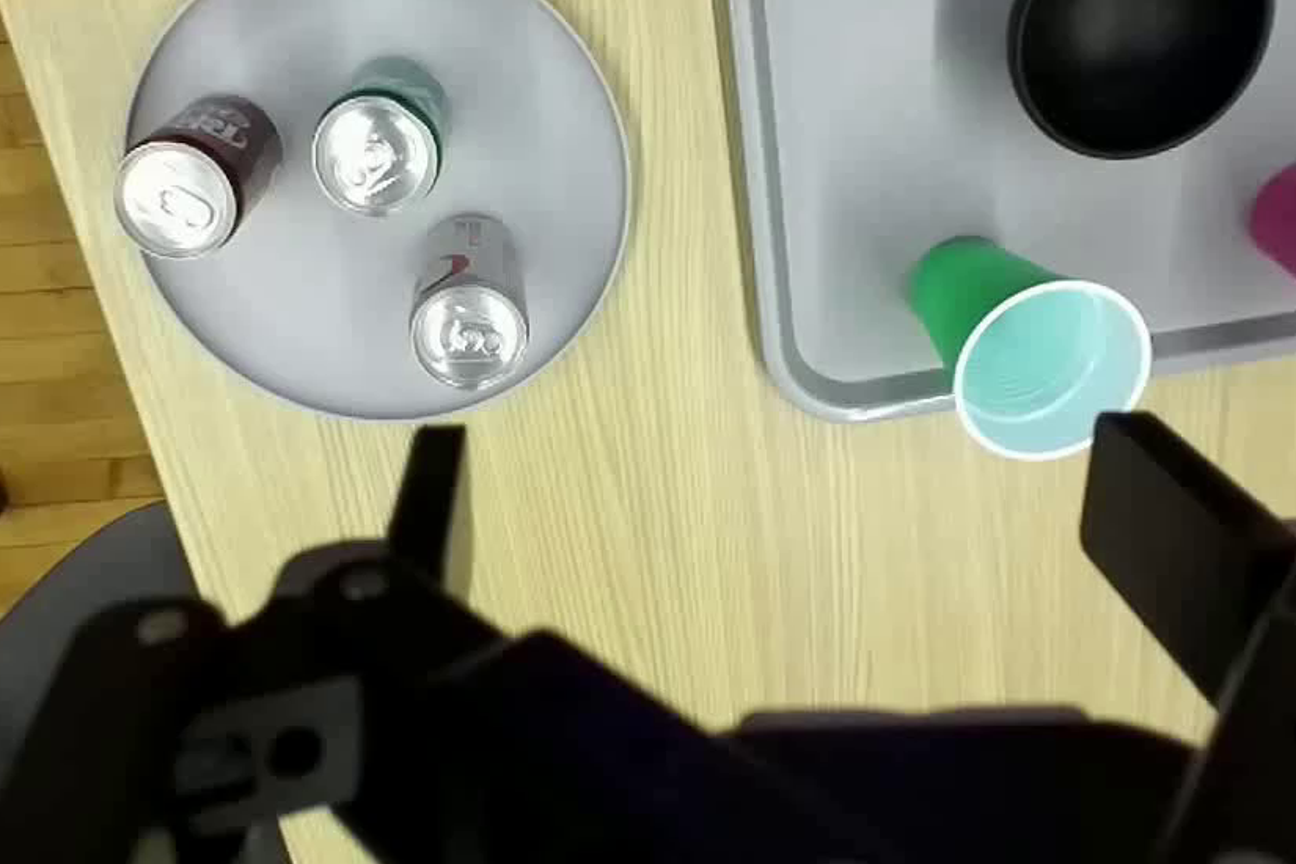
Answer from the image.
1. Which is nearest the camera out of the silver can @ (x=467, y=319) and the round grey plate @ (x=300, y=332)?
silver can
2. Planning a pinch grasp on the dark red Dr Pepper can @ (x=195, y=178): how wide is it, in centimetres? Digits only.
5.2
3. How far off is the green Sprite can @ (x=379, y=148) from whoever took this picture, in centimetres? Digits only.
49.8
